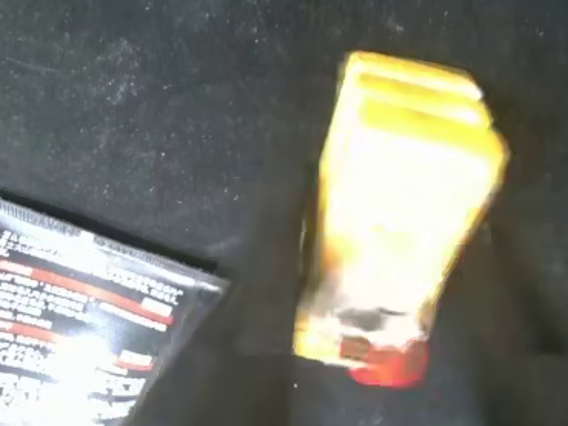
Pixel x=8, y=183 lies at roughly 13.5 cm from the camera.
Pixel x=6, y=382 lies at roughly 15.0 cm from the camera.
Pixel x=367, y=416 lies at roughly 18.9 cm from the camera.
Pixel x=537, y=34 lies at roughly 9.3 cm from the camera.
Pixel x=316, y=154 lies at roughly 11.8 cm from the camera.
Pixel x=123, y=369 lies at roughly 15.1 cm from the camera.
